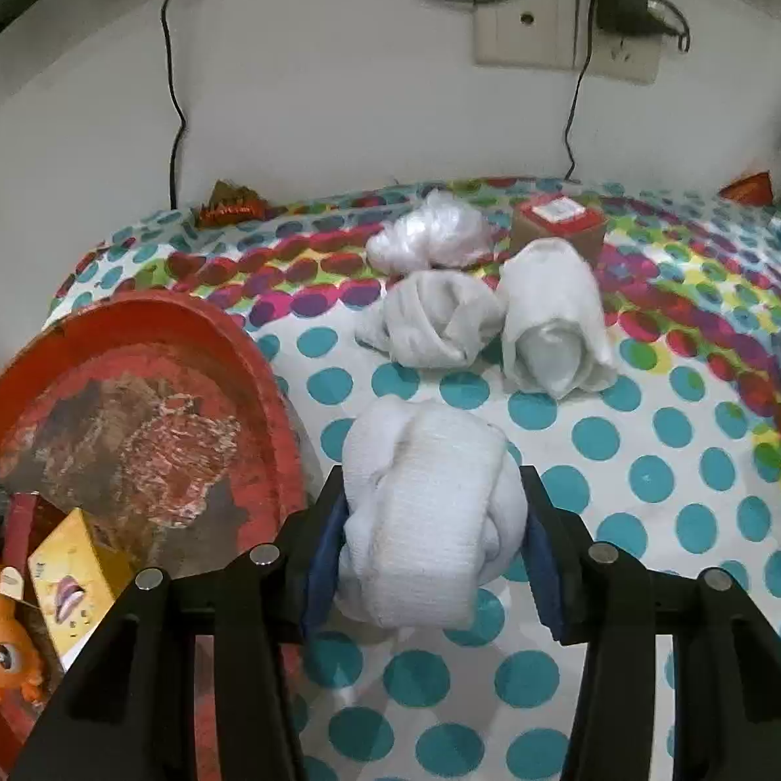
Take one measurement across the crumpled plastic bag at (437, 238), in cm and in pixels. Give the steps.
Physical size ≈ 7.0 cm
Opposite edges: (388, 275), (477, 209)
Size in the image = √((477 - 388)² + (275 - 209)²) = 111 px
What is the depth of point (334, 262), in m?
0.273
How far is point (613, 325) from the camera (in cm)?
22.9
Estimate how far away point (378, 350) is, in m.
0.220
